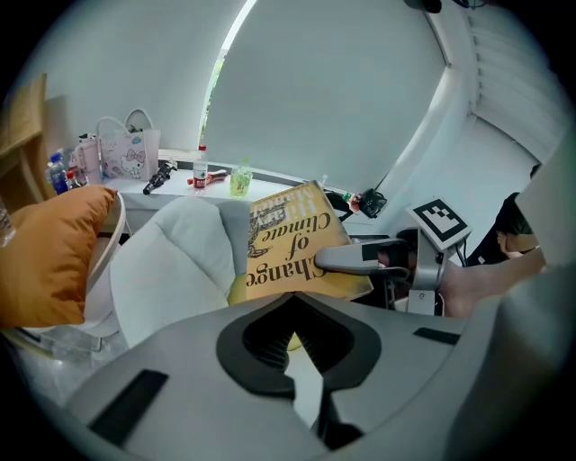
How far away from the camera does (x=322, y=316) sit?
0.071 m

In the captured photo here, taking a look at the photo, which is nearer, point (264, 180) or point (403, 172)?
point (264, 180)

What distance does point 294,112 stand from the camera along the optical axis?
1.988 ft

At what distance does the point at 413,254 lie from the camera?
0.363ft

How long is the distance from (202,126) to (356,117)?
0.978 metres

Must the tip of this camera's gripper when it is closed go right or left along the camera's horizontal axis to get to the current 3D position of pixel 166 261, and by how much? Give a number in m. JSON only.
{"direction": "left", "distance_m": 0.265}

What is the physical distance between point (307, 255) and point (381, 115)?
1292 mm

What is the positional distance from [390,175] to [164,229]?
1940 millimetres

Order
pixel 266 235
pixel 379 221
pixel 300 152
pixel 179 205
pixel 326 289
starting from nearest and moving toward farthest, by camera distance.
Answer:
pixel 326 289 → pixel 266 235 → pixel 179 205 → pixel 300 152 → pixel 379 221

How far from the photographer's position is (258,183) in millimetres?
902

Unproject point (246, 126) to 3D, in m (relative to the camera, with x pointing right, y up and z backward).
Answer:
(-0.225, 0.517, -0.577)

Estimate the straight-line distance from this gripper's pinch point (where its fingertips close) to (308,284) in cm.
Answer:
4.7

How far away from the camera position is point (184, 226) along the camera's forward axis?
0.301 meters

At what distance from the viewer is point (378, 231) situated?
1.922 metres

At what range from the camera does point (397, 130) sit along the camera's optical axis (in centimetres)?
90.9

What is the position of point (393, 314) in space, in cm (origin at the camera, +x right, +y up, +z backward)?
(6.1, -5.1, -6.1)

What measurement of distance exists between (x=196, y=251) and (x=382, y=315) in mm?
411

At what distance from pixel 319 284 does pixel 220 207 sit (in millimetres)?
469

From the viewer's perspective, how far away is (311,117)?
0.659 meters

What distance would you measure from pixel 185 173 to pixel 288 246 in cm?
82.0

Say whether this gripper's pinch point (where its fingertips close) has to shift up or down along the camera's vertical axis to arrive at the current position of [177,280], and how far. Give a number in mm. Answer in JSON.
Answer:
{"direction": "down", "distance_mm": 56}

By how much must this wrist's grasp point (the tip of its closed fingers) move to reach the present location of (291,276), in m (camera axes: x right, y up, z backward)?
(-0.007, -0.008, -0.057)

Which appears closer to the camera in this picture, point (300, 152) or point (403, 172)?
point (300, 152)

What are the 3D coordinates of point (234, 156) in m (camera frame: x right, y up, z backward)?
(-0.306, 0.394, -0.661)

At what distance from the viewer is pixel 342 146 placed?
2.870ft

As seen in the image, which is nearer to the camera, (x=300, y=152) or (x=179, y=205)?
(x=179, y=205)

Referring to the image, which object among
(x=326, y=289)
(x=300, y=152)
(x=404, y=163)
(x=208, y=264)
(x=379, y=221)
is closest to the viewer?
(x=326, y=289)
